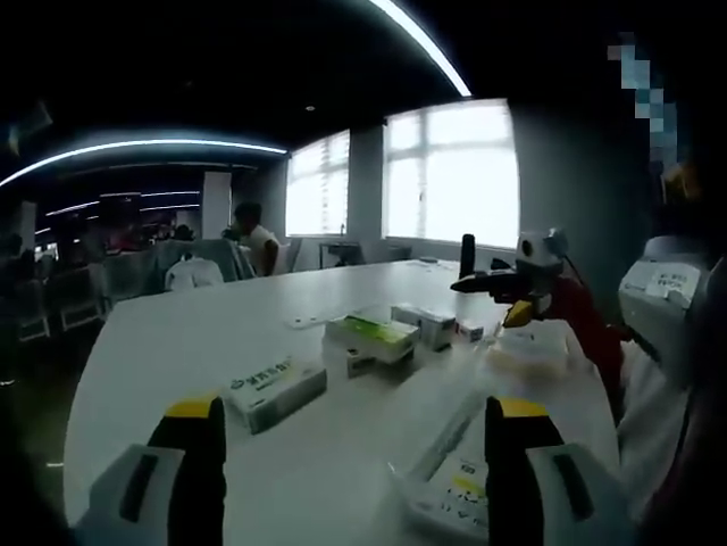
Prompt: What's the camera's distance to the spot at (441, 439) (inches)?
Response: 8.0 inches.

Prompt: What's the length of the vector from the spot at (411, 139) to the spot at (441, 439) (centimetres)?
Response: 326.9 centimetres.

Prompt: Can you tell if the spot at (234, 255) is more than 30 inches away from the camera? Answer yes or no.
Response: Yes.

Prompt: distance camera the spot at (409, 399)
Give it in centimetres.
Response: 27.3 centimetres.

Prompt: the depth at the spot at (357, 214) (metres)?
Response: 3.398 metres.

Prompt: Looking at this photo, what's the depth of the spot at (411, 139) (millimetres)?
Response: 2645 millimetres.

